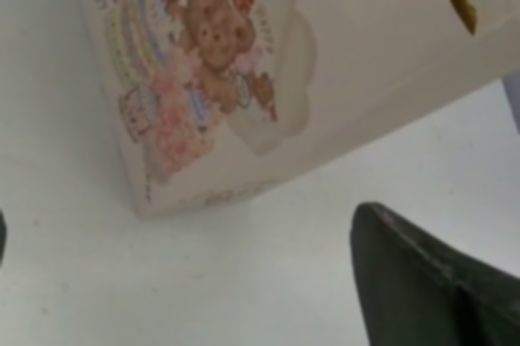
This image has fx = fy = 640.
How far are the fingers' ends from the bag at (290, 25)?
7.3 inches
